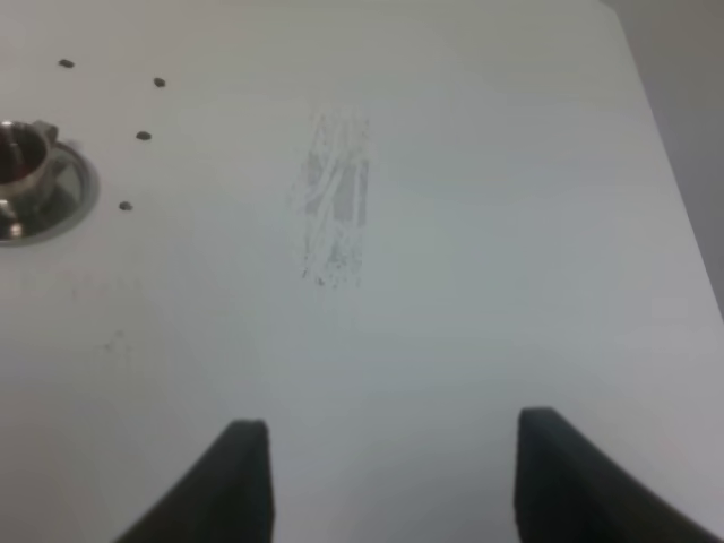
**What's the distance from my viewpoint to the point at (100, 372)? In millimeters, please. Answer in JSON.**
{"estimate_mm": 253}

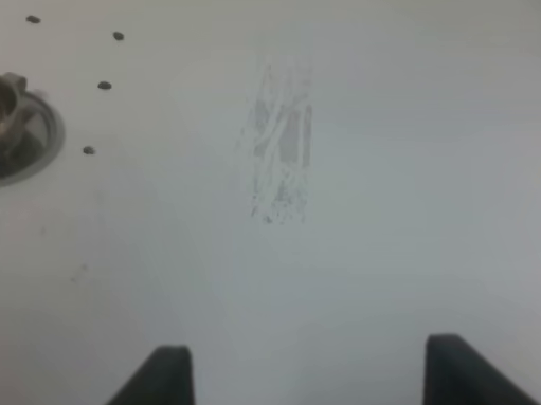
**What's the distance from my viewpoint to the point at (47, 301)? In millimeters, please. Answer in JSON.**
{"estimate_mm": 363}

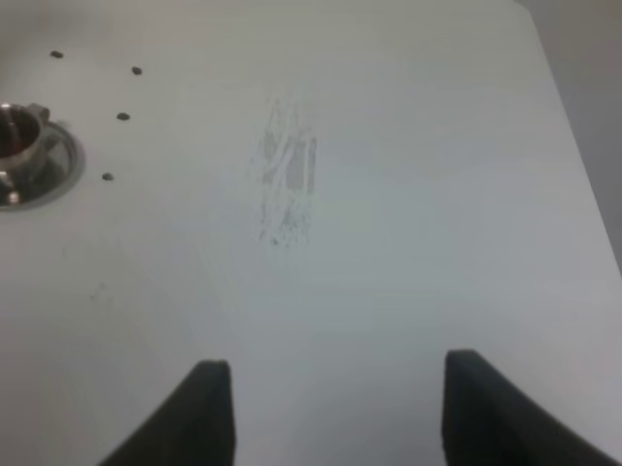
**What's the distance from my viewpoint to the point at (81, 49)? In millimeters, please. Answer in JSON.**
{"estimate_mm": 362}

